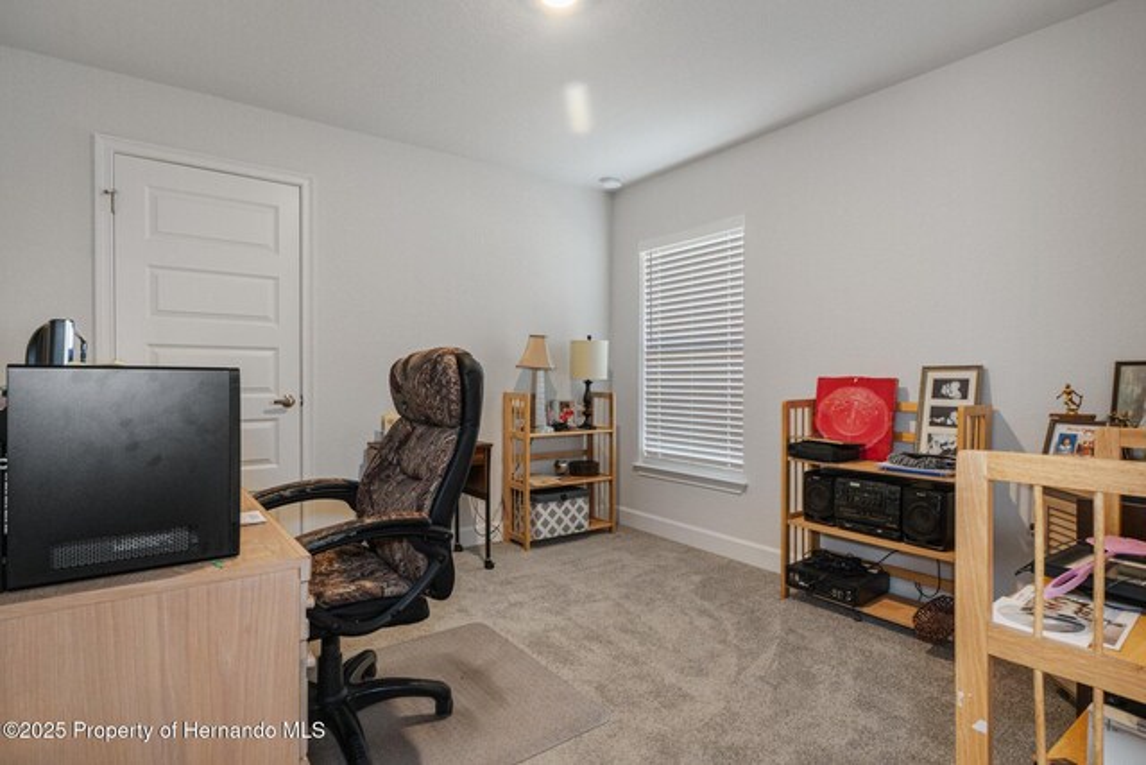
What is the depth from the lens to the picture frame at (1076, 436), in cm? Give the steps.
Opposite edges: (1047, 424), (1103, 424)
Real size parallel to the image plane ≈ 20.4 cm
Size in the image = 1103 - 1047 = 56 px
Focal length ≈ 590 px
Depth = focal length * real size / size in the image = 590 * 20.4 / 56 = 214.9 cm
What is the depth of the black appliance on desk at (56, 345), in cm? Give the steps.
Opposite edges: (26, 344), (88, 344)
Real size parallel to the image plane ≈ 15.1 cm
Size in the image = 88 - 26 = 62 px
Depth = focal length * real size / size in the image = 590 * 15.1 / 62 = 143.7 cm
